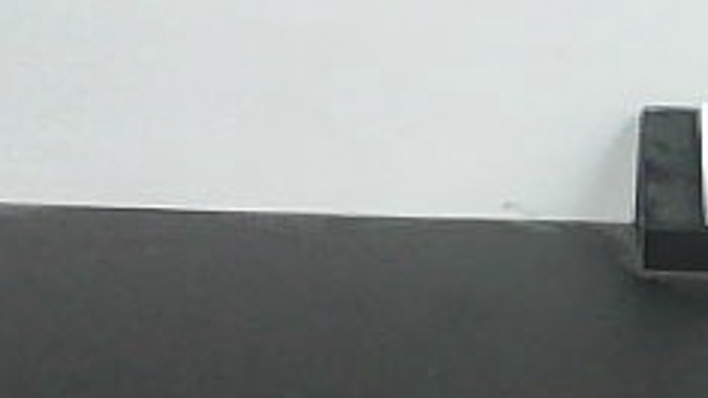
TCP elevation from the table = 16.9 cm.
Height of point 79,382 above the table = 0.0 cm.
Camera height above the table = 24.5 cm.
